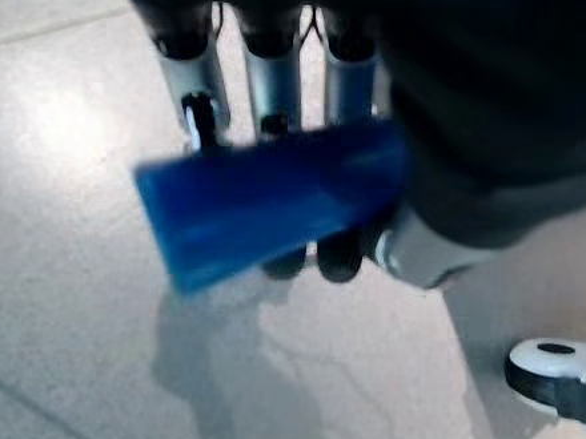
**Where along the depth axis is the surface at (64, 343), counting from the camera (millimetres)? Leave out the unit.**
386

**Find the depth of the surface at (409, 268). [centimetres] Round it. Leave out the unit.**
13

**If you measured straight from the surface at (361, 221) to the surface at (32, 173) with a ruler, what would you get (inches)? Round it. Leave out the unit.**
14

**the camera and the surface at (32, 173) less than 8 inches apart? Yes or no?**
No

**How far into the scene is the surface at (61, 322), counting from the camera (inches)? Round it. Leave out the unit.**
15

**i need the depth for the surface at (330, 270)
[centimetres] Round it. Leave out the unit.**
17

